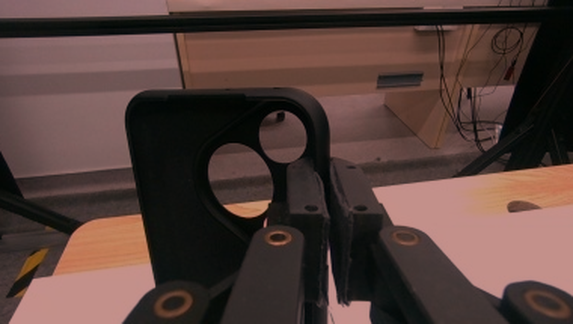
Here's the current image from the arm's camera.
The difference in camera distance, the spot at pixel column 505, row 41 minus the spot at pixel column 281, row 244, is 136.4 centimetres.
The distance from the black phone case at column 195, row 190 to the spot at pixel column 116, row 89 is 125.0 centimetres.
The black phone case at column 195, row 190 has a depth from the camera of 14.6 centimetres.
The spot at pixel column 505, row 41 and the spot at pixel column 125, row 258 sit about 169.7 centimetres from each other.
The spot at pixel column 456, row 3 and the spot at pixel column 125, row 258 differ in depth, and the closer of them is the spot at pixel column 125, row 258.
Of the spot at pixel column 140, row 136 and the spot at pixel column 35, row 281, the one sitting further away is the spot at pixel column 35, row 281.
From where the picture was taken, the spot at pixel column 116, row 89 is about 121.3 centimetres away.
